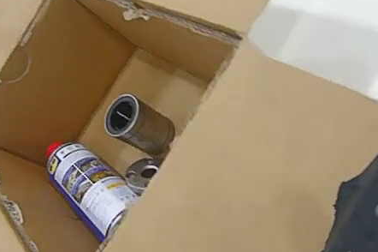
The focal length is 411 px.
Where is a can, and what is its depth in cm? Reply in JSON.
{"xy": [89, 189], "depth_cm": 45.8}
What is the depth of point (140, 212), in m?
0.281
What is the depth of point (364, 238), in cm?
8.4
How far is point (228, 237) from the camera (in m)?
0.228
